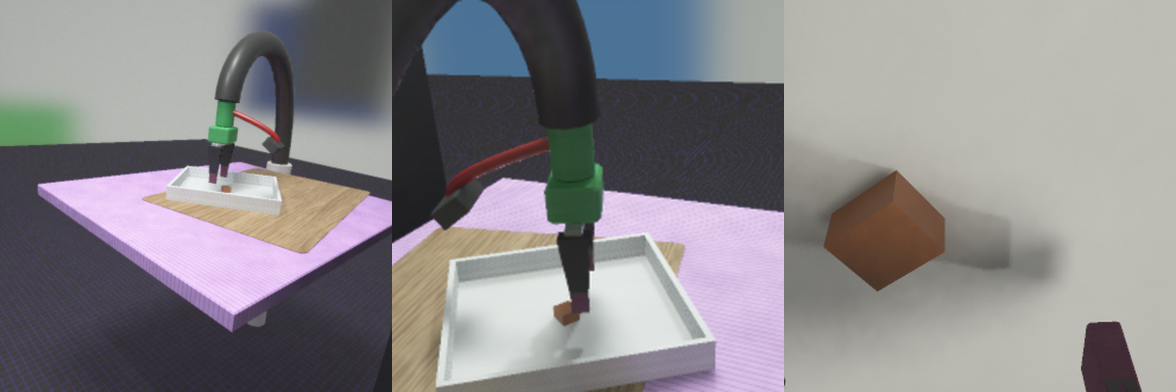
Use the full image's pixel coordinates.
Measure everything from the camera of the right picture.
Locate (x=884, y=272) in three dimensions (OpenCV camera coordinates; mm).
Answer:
(-25, 20, 156)

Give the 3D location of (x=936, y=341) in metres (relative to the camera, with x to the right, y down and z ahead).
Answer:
(-0.014, 0.048, 0.194)

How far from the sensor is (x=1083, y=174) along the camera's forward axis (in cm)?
15.7

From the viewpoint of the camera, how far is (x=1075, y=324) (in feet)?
0.63

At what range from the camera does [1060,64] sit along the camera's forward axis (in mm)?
138

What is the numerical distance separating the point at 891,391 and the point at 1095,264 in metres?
0.09

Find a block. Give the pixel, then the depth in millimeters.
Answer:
(886, 232), 147 millimeters

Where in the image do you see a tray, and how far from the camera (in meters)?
[1020,114], 0.145 meters

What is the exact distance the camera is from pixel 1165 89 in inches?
5.63

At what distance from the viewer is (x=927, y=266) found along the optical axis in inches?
6.85

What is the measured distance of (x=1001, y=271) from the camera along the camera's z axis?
0.18 m

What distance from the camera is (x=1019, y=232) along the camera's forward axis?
168mm

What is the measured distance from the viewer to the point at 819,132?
145 mm
